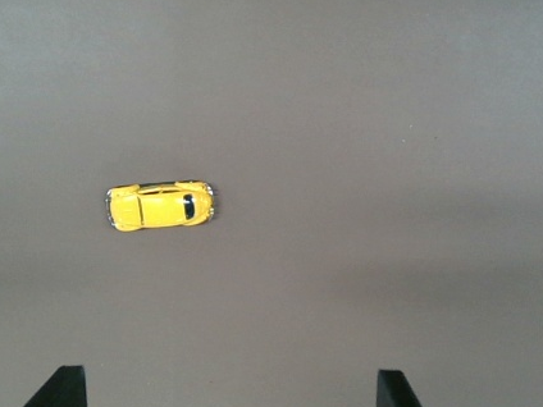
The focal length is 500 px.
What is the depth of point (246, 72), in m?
0.51
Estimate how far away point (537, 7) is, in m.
0.49
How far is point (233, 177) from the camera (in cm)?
52.7
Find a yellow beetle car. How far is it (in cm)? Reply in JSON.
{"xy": [172, 204], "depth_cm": 49.6}
